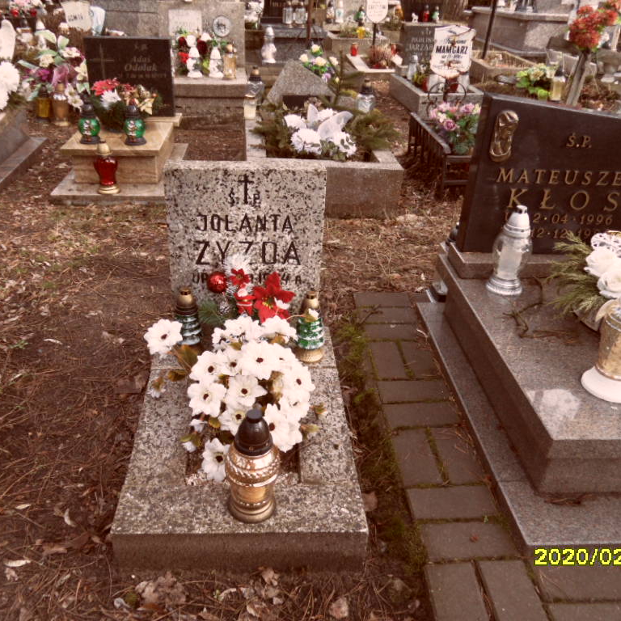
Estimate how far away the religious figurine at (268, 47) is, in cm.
493.4
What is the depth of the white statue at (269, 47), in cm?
493.4
